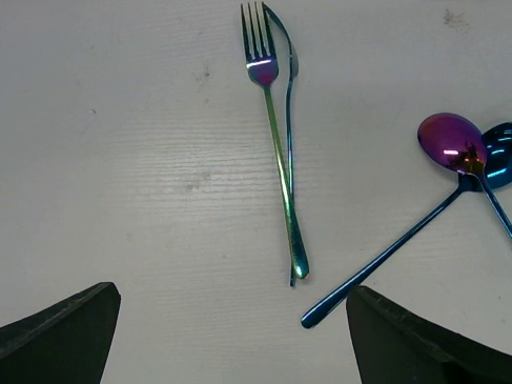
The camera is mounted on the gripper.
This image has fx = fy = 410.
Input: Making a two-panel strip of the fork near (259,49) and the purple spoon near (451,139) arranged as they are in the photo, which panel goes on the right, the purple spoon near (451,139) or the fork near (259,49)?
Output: the purple spoon
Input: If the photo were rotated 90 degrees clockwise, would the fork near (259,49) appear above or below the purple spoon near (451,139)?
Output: above
